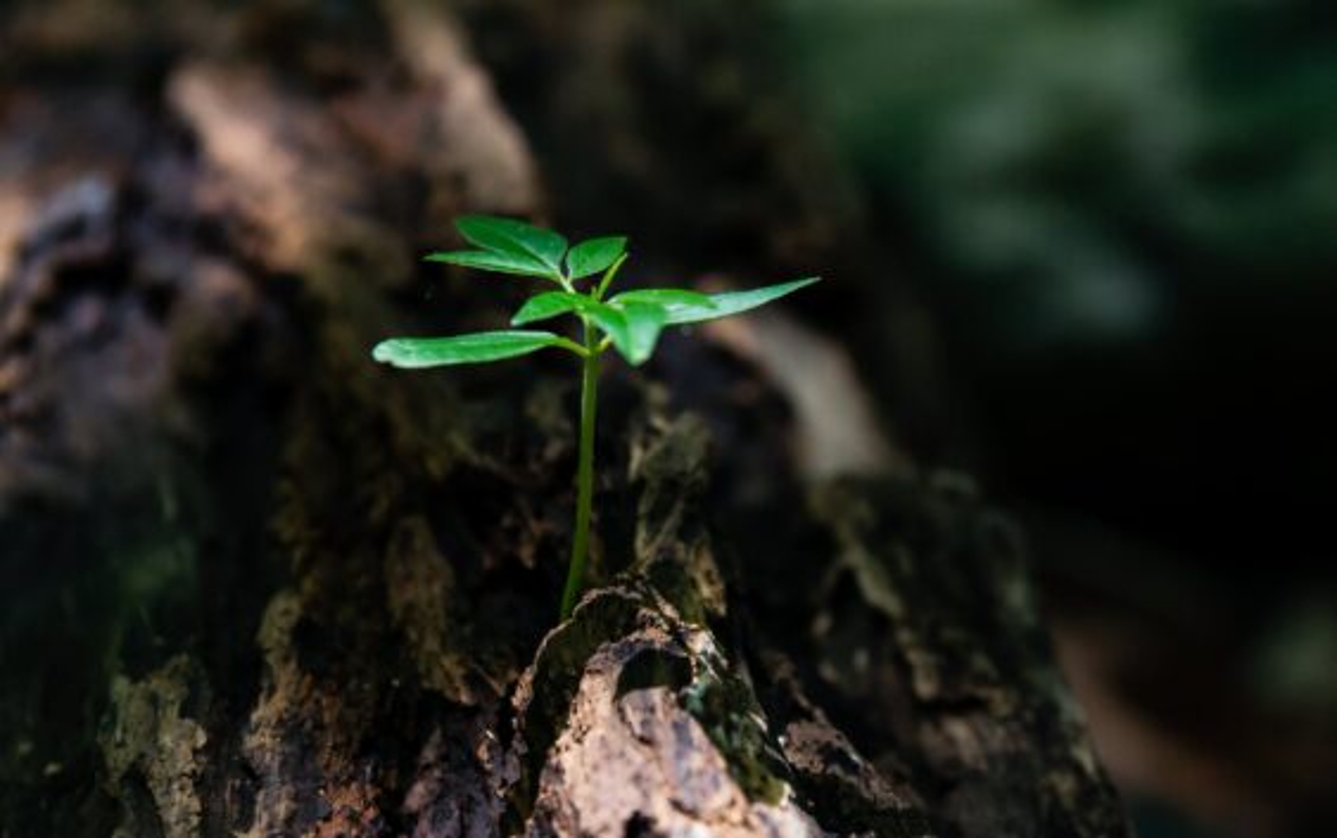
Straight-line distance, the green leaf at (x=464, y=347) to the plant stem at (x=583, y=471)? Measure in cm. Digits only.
3.9
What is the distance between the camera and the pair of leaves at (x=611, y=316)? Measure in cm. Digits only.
32.1
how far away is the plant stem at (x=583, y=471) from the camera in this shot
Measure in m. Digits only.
0.362
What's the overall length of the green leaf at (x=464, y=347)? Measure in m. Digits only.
0.036
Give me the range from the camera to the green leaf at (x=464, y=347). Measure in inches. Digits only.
13.2
